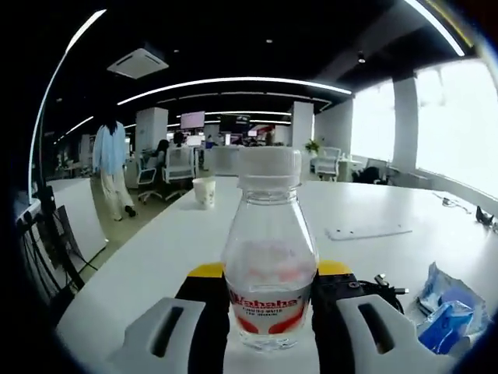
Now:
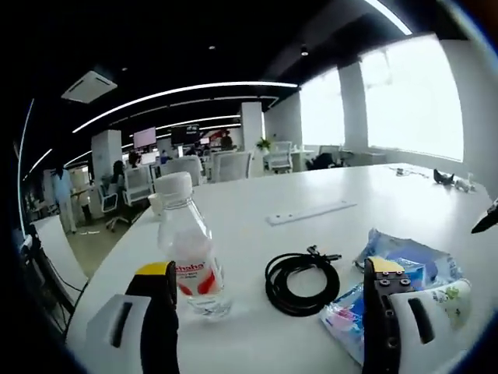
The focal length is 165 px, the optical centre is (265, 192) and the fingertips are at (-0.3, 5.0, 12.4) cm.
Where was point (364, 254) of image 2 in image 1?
[425, 291]
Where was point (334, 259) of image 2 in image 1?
[400, 293]
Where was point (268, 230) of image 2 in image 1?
[329, 245]
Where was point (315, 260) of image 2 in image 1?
[381, 292]
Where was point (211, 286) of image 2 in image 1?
[291, 325]
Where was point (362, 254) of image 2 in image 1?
[424, 291]
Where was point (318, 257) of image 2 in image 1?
[386, 289]
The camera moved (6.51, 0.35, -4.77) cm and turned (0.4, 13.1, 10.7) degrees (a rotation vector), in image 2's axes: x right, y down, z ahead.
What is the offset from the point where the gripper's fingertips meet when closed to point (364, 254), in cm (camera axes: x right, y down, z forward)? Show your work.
Same point in image 1: (425, 291)
Lens distortion: too large to triangulate
Depth ~ 22.3 cm
Right of the camera ~ 16.4 cm
Down from the camera ~ 10.2 cm
Offset = (right, down, depth) - fingertips = (16.4, 10.2, 22.3) - (-0.3, 5.0, 12.4) = (16.7, 5.2, 9.9) cm
Between the fingers? no
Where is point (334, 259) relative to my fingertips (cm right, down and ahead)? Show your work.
Same point in image 1: (400, 293)
Lens distortion: too large to triangulate
Depth ~ 22.9 cm
Right of the camera ~ 10.9 cm
Down from the camera ~ 10.5 cm
Offset = (right, down, depth) - fingertips = (10.9, 10.5, 22.9) - (-0.3, 5.0, 12.4) = (11.2, 5.5, 10.5) cm
Between the fingers? no
